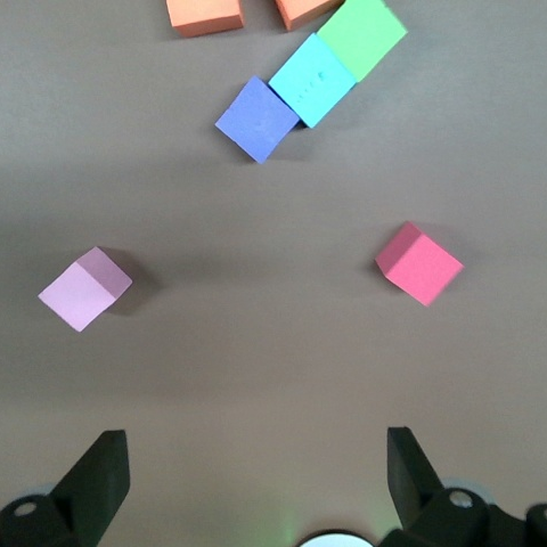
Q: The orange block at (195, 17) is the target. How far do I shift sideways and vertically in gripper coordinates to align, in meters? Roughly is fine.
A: 0.07 m to the left / 0.26 m up
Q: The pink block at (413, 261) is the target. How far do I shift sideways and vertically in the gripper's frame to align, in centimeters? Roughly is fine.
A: 15 cm to the right / 4 cm up
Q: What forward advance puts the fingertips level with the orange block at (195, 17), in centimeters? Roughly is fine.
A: 26 cm
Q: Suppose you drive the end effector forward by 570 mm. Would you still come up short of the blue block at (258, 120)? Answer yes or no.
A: No
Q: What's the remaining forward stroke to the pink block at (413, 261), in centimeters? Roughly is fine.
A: 31 cm
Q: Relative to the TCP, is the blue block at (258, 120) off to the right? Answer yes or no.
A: No
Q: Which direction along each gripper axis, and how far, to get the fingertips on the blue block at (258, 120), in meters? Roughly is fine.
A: 0.01 m to the left / 0.18 m up / 0.28 m forward
